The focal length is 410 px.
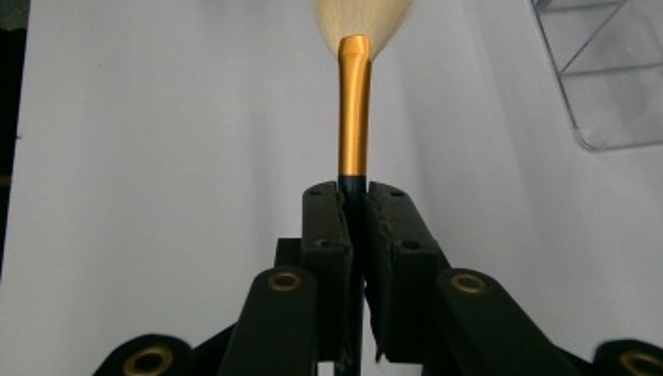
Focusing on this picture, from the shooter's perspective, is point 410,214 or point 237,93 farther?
point 237,93

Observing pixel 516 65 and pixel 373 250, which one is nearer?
pixel 373 250

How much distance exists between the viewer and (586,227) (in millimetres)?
190

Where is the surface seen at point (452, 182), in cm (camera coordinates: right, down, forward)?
(5.7, -0.3, 19.7)

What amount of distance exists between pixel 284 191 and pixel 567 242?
13.0 centimetres

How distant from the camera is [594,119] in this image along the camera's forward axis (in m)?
0.204

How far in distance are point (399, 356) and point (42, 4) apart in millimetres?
281

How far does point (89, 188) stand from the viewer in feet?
0.647

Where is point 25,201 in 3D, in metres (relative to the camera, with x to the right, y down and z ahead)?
(-0.152, 0.007, 0.195)

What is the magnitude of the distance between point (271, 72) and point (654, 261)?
0.200 metres

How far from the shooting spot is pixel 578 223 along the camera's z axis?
0.625ft

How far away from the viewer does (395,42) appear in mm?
223

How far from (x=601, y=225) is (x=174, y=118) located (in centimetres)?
21.1

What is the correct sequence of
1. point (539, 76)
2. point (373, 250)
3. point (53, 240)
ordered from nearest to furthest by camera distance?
point (373, 250)
point (53, 240)
point (539, 76)

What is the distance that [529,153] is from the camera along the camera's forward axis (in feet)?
0.661

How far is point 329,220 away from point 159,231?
138 millimetres

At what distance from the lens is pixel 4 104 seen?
32.8 cm

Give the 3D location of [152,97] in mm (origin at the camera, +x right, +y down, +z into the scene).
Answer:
(-96, -48, 214)

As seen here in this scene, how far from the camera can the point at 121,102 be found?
0.213m

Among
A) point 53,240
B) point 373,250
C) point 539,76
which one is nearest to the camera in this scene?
point 373,250

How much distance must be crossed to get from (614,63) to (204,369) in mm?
239

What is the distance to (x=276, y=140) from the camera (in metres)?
0.205

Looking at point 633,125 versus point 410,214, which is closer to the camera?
point 410,214
